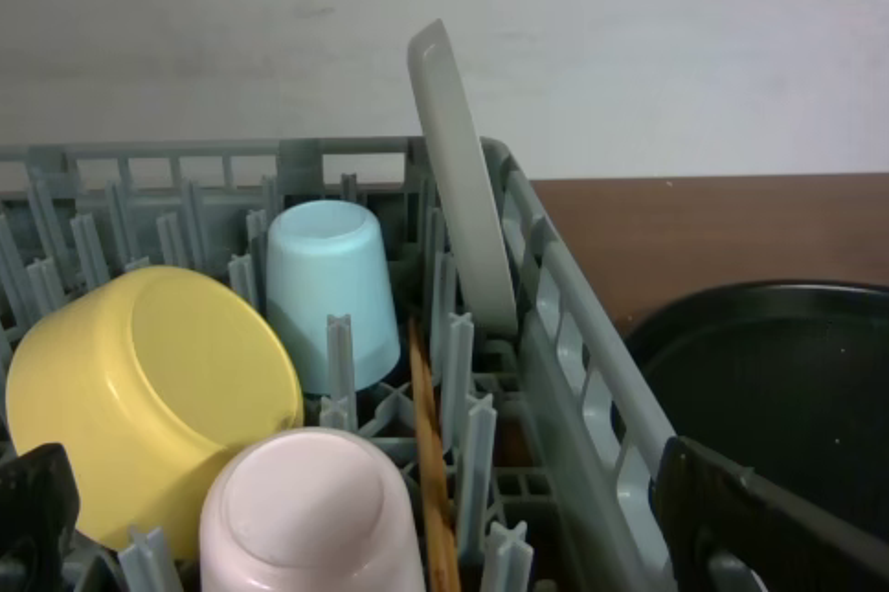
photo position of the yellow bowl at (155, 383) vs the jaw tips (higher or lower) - Higher.
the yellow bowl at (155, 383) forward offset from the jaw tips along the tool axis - 9.3 centimetres.
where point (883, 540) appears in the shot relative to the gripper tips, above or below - Below.
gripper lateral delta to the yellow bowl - Left: 7.3 centimetres.
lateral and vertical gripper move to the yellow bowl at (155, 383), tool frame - Left: 7.3 centimetres, down: 5.4 centimetres.
